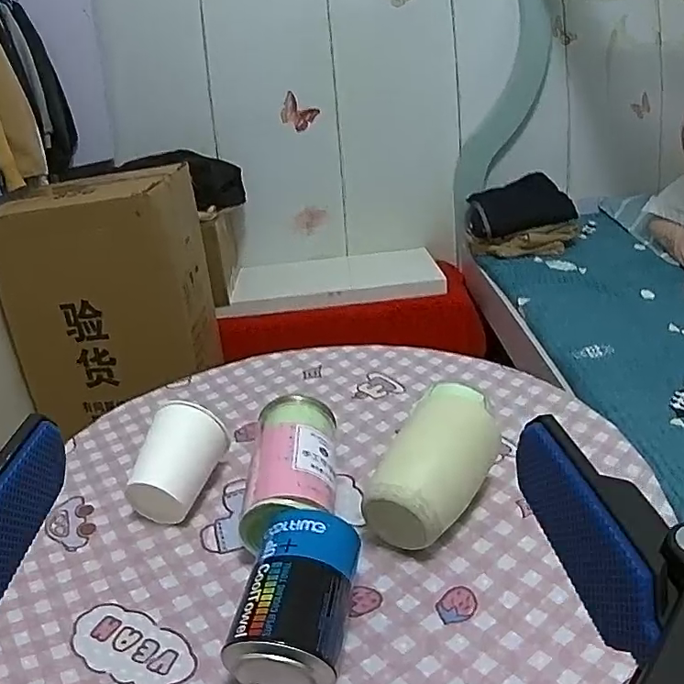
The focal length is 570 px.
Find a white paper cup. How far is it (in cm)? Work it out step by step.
Position in the image: (188, 441)
Opposite edges: (142, 446), (208, 479)
Size in the image = √((208 − 142)² + (479 − 446)²) = 74 px
Real size ≈ 6.0 cm
Depth = focal length × real size ÷ size in the image = 570 × 6.0 ÷ 74 = 46.2 cm
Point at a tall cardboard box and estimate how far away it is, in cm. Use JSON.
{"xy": [102, 283], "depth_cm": 119.1}
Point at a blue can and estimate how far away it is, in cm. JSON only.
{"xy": [285, 644], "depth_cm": 24.5}
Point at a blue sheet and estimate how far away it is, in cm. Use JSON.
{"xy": [678, 346], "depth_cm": 100.6}
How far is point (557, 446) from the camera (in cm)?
9.6
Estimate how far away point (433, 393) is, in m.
0.462
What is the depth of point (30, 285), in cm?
119.9
